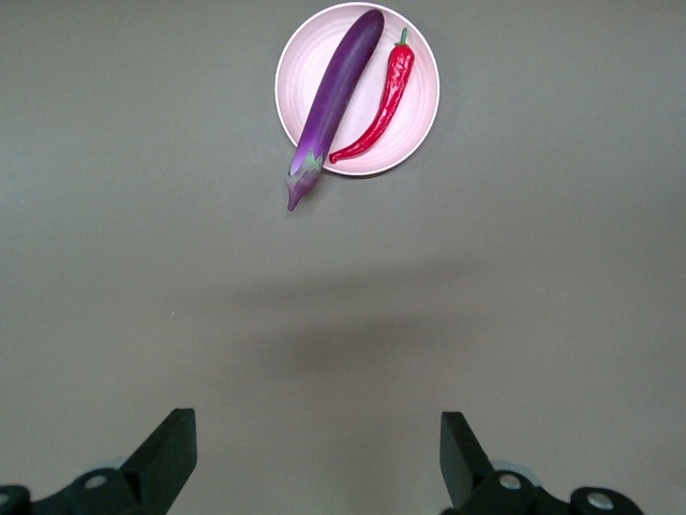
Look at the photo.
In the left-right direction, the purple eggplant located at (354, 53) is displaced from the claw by 0.7 in right.
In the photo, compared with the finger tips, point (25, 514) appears lower.
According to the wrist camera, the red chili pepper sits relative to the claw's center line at 10.7 in up.
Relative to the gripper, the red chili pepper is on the right.
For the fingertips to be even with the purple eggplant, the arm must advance 13.2 in.
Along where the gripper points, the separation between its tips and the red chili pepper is 13.8 in.
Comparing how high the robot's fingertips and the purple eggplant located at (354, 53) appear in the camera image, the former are lower.
